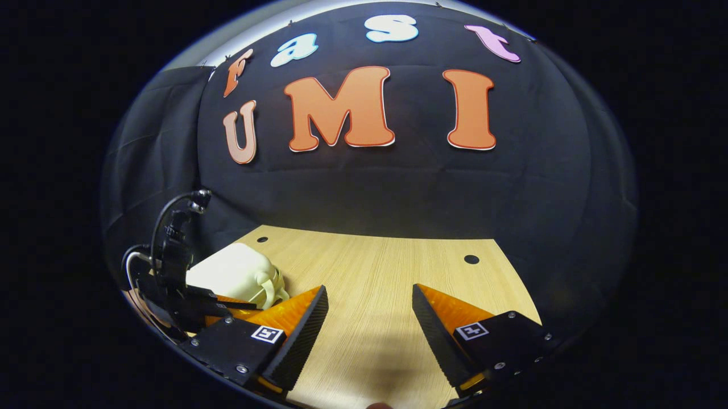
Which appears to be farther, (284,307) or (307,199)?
(307,199)

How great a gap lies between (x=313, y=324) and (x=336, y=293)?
1.203 feet

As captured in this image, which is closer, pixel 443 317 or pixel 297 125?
pixel 443 317

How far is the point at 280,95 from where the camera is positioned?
1.525ft

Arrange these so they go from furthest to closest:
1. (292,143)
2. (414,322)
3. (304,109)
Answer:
(292,143) → (304,109) → (414,322)

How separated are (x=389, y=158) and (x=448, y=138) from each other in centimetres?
18.5

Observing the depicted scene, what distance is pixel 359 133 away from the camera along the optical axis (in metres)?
0.480

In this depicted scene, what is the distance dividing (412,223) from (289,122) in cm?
57.7

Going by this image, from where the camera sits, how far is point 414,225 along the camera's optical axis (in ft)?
2.012

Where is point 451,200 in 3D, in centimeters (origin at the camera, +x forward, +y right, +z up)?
(53.0, 26.6, 3.5)

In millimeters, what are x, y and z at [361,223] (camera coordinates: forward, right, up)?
(660, -19, -53)

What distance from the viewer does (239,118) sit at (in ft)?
1.769

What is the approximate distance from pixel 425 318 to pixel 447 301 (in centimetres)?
2.1

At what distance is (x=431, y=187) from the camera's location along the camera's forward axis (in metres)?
0.523

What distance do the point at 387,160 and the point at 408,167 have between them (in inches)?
2.59

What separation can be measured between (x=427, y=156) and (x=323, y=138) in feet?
1.048

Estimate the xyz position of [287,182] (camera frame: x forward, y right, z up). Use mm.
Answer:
(634, -298, 120)

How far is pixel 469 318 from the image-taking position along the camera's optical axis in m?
0.079

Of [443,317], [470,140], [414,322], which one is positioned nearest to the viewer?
[443,317]

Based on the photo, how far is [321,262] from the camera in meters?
0.562

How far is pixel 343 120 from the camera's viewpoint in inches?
18.41

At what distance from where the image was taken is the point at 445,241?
0.623m

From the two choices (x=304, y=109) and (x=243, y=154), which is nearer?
(x=304, y=109)
